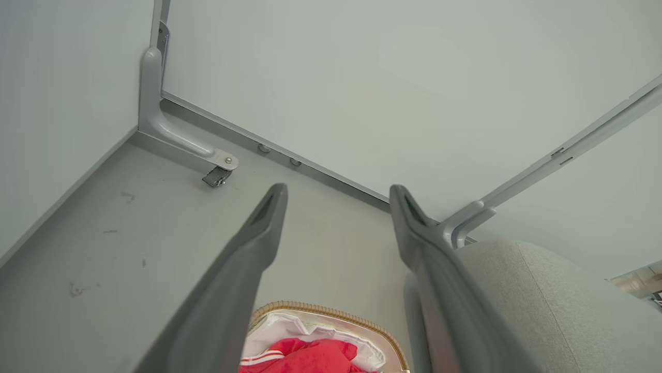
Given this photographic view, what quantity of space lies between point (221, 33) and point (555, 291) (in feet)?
2.656

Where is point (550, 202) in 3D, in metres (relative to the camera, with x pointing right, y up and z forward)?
(0.706, -0.079, 0.792)

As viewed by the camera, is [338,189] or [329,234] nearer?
[329,234]

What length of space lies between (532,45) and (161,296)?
832 mm

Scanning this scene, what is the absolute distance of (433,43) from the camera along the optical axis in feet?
1.615

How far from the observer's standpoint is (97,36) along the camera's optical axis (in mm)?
285

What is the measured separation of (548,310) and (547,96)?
1.485 feet

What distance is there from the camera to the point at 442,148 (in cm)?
66.8

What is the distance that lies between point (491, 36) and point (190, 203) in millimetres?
700

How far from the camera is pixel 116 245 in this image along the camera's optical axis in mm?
424

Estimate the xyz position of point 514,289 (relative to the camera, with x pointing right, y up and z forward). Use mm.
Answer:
(350, -213, 470)

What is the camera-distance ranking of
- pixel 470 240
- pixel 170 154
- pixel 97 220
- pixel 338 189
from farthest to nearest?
pixel 470 240 > pixel 338 189 > pixel 170 154 > pixel 97 220

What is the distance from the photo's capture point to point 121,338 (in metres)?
0.357

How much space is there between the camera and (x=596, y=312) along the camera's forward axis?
0.446 m

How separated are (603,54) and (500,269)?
1.615ft

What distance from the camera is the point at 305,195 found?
73.7 centimetres

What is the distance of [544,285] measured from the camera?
45.9 cm

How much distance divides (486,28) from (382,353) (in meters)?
0.627

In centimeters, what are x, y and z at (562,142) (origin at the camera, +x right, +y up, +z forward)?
(60.7, 9.3, 64.0)

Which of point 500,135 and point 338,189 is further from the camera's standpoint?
point 338,189

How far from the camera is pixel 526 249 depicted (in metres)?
0.528

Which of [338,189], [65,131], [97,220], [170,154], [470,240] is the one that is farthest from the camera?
[470,240]

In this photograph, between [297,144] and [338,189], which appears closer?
[297,144]
